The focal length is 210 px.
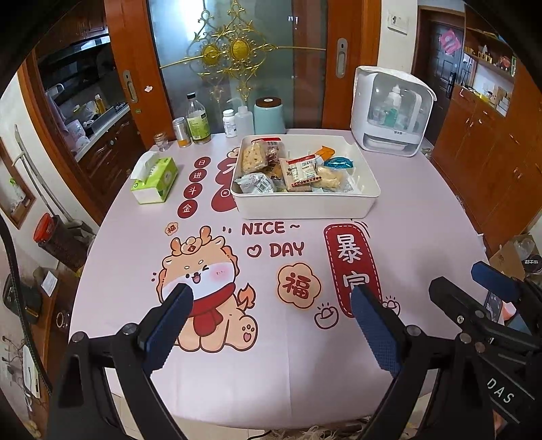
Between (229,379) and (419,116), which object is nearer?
(229,379)

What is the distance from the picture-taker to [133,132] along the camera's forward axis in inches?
57.55

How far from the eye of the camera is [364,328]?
3.58 inches

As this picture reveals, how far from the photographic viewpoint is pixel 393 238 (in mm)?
422

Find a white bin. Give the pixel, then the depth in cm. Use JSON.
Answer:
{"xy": [305, 205], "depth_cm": 42.1}

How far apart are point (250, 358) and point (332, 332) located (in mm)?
144

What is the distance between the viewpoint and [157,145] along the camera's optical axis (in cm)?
73.9

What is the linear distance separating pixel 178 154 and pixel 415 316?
2.788ft

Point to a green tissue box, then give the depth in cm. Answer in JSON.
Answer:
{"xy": [156, 179], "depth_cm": 48.6}

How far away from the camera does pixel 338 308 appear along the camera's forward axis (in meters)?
0.34

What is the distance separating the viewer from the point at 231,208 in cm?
49.6

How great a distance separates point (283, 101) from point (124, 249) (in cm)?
74.1

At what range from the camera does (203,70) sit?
565mm

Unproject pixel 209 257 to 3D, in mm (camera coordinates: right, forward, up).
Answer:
(-124, 416, -59)

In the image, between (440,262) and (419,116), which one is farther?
(419,116)

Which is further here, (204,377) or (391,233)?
(391,233)

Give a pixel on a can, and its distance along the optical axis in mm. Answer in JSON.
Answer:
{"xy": [181, 132], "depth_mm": 654}

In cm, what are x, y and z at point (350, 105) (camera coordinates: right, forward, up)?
(31.3, 66.3, 48.4)

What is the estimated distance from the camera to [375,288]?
0.36 m

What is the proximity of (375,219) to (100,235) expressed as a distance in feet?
2.49

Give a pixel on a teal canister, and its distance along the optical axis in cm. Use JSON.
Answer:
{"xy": [269, 115], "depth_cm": 61.2}

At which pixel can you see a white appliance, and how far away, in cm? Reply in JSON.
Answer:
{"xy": [391, 112], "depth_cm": 51.8}
